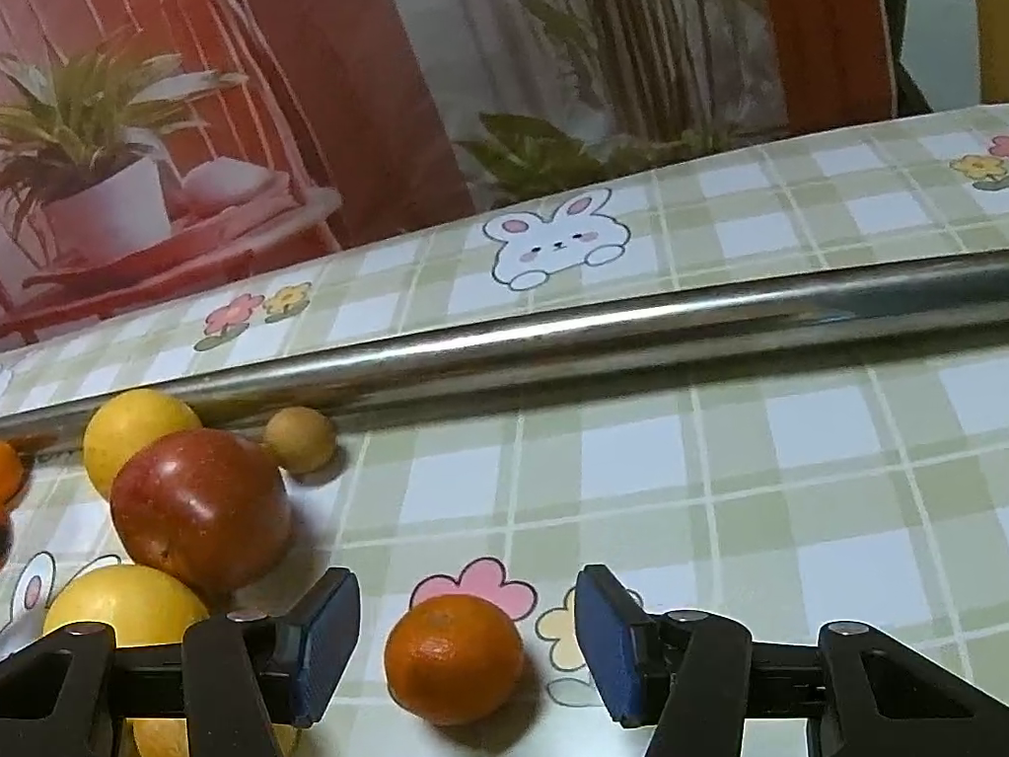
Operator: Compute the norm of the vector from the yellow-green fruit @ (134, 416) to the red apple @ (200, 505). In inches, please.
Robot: Around 3.1 in
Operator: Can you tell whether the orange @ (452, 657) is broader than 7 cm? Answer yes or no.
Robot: No
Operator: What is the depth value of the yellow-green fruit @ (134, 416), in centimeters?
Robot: Around 28.0 cm
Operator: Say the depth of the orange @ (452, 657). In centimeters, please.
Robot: Around 16.2 cm
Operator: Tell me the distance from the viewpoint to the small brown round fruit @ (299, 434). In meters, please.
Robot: Around 0.281 m
